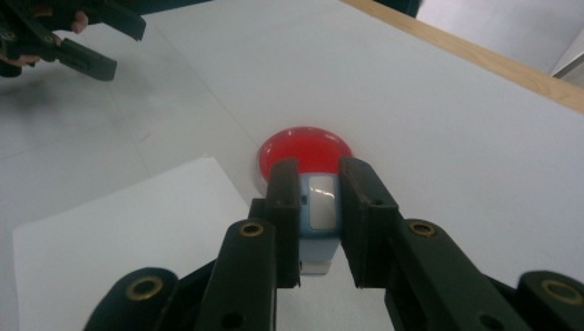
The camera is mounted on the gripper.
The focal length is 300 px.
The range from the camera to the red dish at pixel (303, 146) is 251 mm.
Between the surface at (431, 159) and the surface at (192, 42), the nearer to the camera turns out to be the surface at (431, 159).
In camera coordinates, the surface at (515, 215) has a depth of 222 mm.
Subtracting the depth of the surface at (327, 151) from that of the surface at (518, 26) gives 1047 mm.
